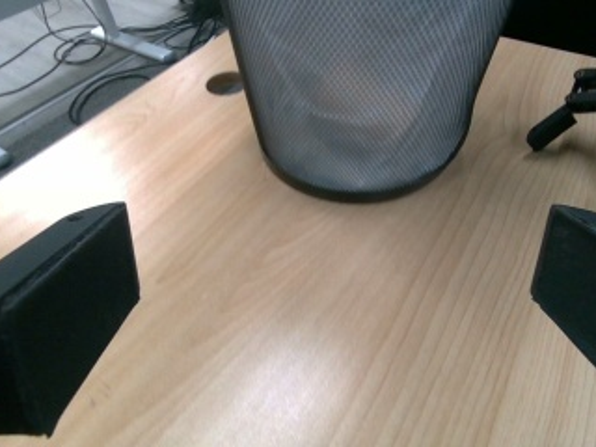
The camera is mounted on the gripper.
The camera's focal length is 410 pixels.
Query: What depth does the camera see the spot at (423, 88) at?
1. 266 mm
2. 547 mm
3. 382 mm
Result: 1
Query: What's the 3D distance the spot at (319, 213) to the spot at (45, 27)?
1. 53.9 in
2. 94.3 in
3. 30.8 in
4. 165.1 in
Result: 2
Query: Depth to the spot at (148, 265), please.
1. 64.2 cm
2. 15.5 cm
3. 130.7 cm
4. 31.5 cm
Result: 4
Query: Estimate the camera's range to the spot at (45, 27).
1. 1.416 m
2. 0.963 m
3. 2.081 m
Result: 3
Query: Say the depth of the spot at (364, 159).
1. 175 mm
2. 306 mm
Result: 2
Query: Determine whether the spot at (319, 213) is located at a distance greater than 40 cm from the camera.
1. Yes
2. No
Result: 2
